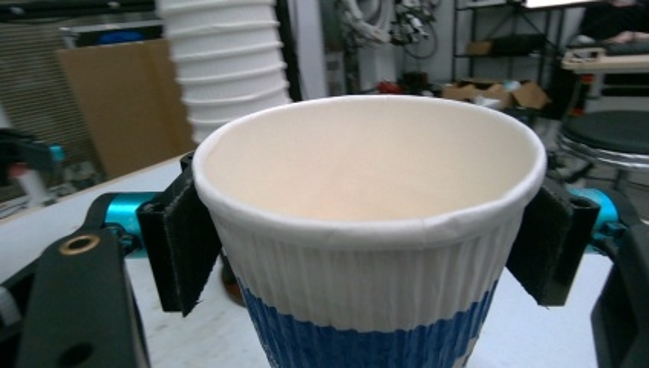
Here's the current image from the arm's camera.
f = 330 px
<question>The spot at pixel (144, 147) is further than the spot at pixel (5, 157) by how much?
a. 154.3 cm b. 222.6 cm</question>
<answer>a</answer>
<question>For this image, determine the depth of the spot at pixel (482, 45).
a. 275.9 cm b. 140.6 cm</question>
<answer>a</answer>
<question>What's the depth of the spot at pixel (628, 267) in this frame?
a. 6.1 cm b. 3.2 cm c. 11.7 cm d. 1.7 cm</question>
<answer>a</answer>
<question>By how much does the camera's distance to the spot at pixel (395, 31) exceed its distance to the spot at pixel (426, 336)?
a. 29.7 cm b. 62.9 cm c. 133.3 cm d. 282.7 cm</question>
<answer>d</answer>
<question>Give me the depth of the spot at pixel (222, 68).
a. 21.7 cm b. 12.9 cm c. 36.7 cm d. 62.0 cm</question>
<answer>a</answer>
